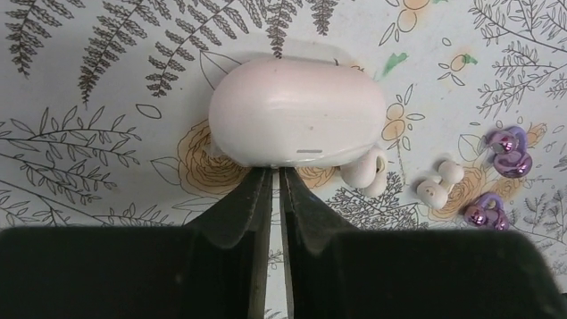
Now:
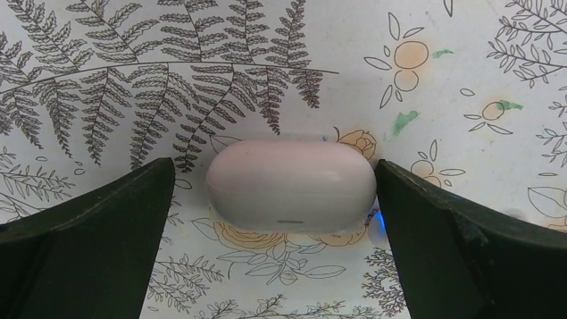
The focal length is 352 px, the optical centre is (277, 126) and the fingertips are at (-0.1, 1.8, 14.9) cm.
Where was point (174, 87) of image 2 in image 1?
out of view
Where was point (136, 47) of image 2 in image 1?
out of view
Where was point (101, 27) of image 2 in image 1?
out of view
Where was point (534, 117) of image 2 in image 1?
[481, 72]
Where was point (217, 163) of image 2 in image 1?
[234, 82]
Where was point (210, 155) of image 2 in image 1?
[195, 76]
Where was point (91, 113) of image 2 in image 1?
out of view
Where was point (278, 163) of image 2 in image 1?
[308, 84]
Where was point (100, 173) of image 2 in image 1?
[26, 87]
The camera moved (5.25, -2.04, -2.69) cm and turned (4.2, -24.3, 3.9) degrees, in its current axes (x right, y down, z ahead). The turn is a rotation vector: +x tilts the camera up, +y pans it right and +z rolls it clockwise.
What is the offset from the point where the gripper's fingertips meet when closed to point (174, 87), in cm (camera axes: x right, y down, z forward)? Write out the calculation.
Same point in image 1: out of view, so can't triangulate
Depth: about 14.0 cm
Right of the camera = (x - centre x) * depth / focal length = (174 - 277) * 14.0 / 352 = -4.1 cm
Down from the camera = (y - centre y) * depth / focal length = (87 - 126) * 14.0 / 352 = -1.6 cm
Offset = (right, down, depth) - fingertips = (-4.1, -1.6, 14.0) - (-0.1, 1.8, 14.9) = (-4.0, -3.4, -0.9) cm
Between the fingers? no
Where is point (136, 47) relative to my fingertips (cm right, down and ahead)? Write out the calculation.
Same point in image 1: out of view, so can't triangulate
Depth: about 13.4 cm
Right of the camera = (x - centre x) * depth / focal length = (136 - 277) * 13.4 / 352 = -5.4 cm
Down from the camera = (y - centre y) * depth / focal length = (47 - 126) * 13.4 / 352 = -3.0 cm
Offset = (right, down, depth) - fingertips = (-5.4, -3.0, 13.4) - (-0.1, 1.8, 14.9) = (-5.3, -4.8, -1.5) cm
Between the fingers? no
